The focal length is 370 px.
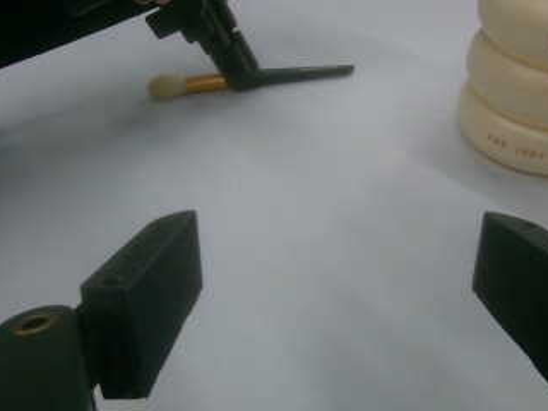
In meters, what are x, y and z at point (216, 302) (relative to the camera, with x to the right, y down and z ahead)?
(-0.029, 0.050, 0.194)

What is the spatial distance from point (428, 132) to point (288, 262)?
138mm

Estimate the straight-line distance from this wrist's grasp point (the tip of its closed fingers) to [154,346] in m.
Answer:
0.059

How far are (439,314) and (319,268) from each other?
0.063 m

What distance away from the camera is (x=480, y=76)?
0.658 ft

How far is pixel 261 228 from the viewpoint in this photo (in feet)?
0.727

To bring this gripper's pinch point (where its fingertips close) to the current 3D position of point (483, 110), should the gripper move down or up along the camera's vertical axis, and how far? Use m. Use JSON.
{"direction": "up", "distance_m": 0.062}

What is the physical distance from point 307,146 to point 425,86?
0.371 ft

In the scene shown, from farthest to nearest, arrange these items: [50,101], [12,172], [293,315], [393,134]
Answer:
1. [50,101]
2. [12,172]
3. [393,134]
4. [293,315]

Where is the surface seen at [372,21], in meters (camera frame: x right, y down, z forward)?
(0.103, -0.191, 0.378)

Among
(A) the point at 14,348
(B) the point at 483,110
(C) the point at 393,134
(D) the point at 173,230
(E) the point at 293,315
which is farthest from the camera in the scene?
(C) the point at 393,134

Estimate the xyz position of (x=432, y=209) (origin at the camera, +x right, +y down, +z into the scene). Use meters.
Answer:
(0.091, 0.002, 0.207)

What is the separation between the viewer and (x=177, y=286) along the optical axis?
0.084 metres

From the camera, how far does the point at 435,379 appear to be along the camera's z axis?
15.0 cm

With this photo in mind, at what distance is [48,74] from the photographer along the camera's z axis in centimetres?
40.9

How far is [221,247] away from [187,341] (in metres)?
0.055

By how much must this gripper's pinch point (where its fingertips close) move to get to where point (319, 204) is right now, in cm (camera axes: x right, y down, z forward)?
(1.0, -0.7, 11.4)

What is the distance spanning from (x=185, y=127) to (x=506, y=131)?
227 mm

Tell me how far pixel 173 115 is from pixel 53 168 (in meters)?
0.099

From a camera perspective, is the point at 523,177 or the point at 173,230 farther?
the point at 523,177

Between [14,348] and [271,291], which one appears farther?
[271,291]

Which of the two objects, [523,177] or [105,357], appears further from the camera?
[523,177]

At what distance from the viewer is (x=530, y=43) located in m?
0.162

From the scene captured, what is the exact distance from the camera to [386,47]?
339mm

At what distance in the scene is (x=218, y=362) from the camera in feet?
0.569

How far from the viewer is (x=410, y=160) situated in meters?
0.237

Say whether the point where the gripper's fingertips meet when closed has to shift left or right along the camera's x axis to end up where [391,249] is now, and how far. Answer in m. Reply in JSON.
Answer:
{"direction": "right", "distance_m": 0.045}
